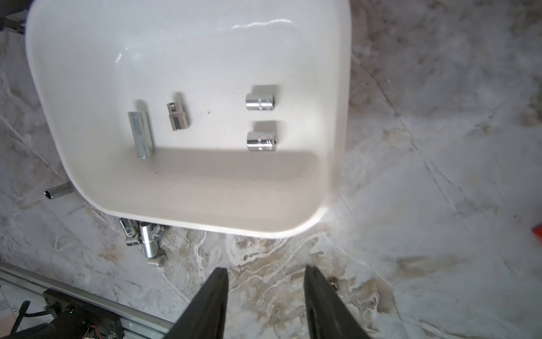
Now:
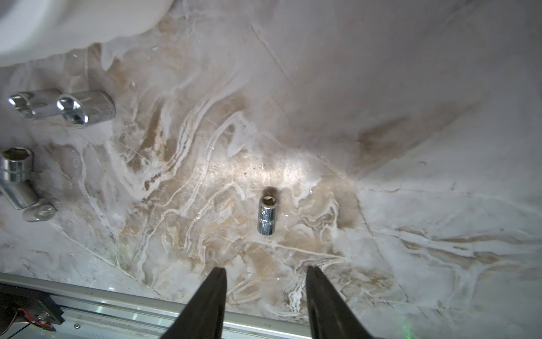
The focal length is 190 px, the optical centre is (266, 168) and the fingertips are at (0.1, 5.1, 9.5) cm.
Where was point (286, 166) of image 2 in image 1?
[347, 266]
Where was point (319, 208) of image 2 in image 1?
[365, 296]
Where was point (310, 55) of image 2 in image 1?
[372, 215]
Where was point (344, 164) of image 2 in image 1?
[386, 273]
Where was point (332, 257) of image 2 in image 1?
[370, 331]
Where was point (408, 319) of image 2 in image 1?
out of view
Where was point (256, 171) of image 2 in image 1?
[326, 265]
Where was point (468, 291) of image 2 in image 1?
out of view
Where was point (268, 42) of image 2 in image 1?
[349, 204]
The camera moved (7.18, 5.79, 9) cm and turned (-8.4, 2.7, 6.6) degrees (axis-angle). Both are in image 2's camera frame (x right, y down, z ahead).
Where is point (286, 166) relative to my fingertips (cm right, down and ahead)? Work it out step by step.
Match in image 1: (347, 266)
Lens distortion: small, but non-square pixels can throw off triangulation
Depth by eye ≈ 12.8 cm
Right of the camera = (x − centre x) × depth ÷ focal length = (286 − 266) × 12.8 ÷ 190 = 1.3 cm
Down from the camera = (y − centre y) × depth ÷ focal length = (166 − 168) × 12.8 ÷ 190 = -0.1 cm
From the fingertips = (right, down, depth) − fingertips = (1.3, -0.1, 12.8) − (0.1, 5.1, 9.5) = (1.2, -5.2, 3.3) cm
If I closed now, would that point be between the fingertips? no
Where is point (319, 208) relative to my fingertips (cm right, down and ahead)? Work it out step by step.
Match in image 1: (365, 296)
Lens distortion: small
Corrected for the turn = (365, 296) rotated by (8.4, -2.7, -6.6) degrees = (358, 246)
Disparity in x = 358 − 319 = 39 px
Pixels from centre = 358 − 266 = 92 px
Depth = (focal length × move right − pixels from centre × move ahead) ÷ disparity = (190 × 7.18 − 92 × 9) ÷ 39 = (1364.2 − 828) ÷ 39 = 536.2 ÷ 39 = 13.7 cm
Right of the camera ≈ 3.7 cm
Down from the camera ≈ 2.7 cm
From the fingertips = (right, down, depth) − fingertips = (3.7, 2.7, 13.7) − (0.1, 5.1, 9.5) = (3.6, -2.4, 4.2) cm
If I closed now, would that point be between the fingertips? no
